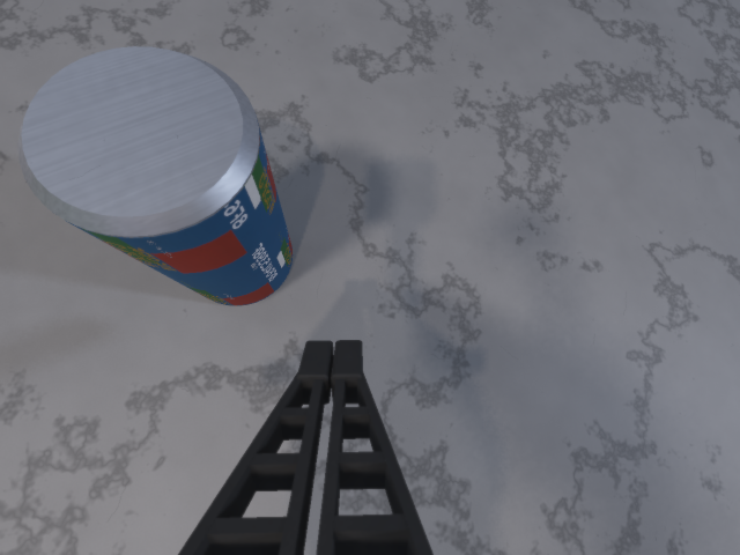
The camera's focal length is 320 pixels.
From where the picture was taken, the can at pixel (161,169) is about 0.090 m away.
As the crow flies, the can at pixel (161,169) to the surface at (703,191) is 0.406 m.
The distance between the camera and the surface at (197,297) comes out to 0.198 m.
From the viewpoint of this photo, the surface at (239,195) is 0.098 m away.
The distance separating the surface at (505,414) and the surface at (79,387) is roughly 0.255 m.
The additional distance from the camera to the surface at (695,250), beyond the surface at (79,387), is 0.085 m.
As for the surface at (703,191) and the surface at (505,414), the farther away is the surface at (703,191).
